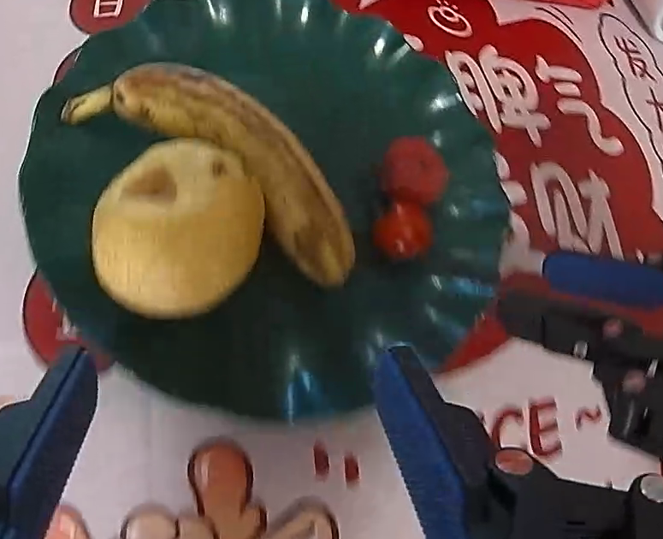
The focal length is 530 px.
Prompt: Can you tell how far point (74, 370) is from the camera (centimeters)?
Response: approximately 10.0 centimeters

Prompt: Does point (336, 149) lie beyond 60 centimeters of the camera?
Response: no

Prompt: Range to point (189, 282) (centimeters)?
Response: approximately 18.8 centimeters

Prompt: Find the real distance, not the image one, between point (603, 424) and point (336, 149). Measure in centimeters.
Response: approximately 22.2 centimeters

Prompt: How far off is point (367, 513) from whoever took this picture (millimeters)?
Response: approximately 223 millimeters

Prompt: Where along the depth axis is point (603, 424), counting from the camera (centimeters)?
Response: approximately 26.9 centimeters

